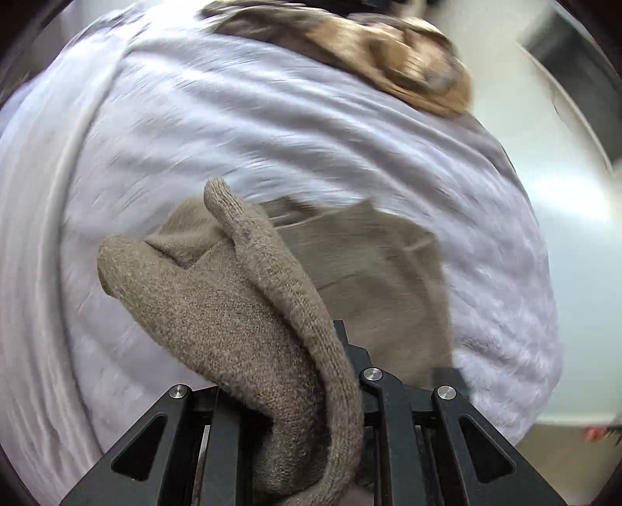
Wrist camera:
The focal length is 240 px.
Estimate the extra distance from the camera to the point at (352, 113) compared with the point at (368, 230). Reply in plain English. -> Compared with the point at (368, 230), the point at (352, 113) is farther from the lens by 45 mm.
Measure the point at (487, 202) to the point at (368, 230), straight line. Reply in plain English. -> Straight-line distance, the point at (487, 202) to the point at (368, 230): 256 mm.
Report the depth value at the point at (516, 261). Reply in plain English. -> Seen from the camera, the point at (516, 261) lies at a depth of 307 mm.
